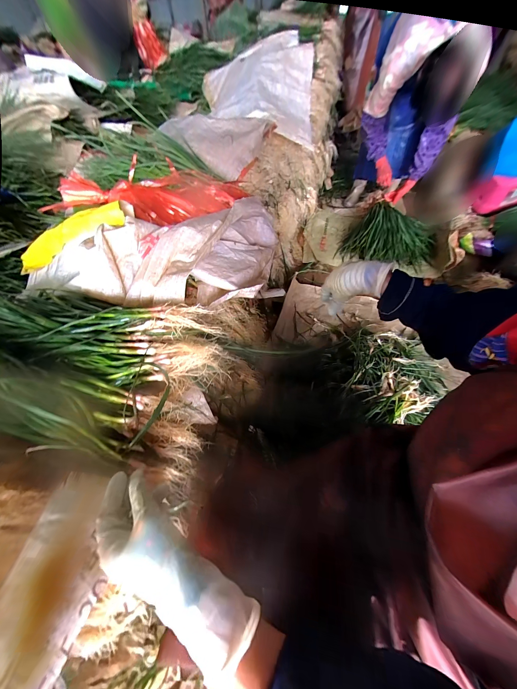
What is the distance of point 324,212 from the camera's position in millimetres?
1619

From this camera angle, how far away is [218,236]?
0.523 meters

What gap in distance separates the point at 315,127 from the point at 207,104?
1.816ft

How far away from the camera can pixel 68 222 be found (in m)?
0.597

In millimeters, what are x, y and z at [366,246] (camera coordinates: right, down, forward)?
(610, -558, 1347)

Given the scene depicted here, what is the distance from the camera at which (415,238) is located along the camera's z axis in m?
1.382

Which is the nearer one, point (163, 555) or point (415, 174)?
point (163, 555)

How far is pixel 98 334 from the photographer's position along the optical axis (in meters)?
0.441

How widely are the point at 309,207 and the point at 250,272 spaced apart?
1.153 m

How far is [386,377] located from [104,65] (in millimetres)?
2572

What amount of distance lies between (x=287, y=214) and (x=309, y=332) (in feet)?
1.827

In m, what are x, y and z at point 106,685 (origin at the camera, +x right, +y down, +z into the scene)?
(-0.185, 0.416, 0.289)

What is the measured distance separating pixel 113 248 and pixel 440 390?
1.096 m

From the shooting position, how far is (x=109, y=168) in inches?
26.61

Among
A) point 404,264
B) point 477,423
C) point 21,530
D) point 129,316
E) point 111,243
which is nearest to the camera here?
point 477,423

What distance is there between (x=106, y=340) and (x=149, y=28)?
84.99 inches

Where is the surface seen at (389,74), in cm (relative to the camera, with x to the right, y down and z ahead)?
(66.7, -137.4, 121.0)

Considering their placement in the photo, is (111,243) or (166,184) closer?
(111,243)

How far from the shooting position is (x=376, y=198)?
1.550 meters

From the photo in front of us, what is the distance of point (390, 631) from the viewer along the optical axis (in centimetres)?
28.0

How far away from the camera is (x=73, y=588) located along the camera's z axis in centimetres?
25.3

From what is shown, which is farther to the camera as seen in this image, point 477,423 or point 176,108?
point 176,108

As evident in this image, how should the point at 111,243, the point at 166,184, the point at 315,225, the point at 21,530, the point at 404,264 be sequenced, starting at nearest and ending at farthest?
the point at 21,530, the point at 111,243, the point at 166,184, the point at 404,264, the point at 315,225
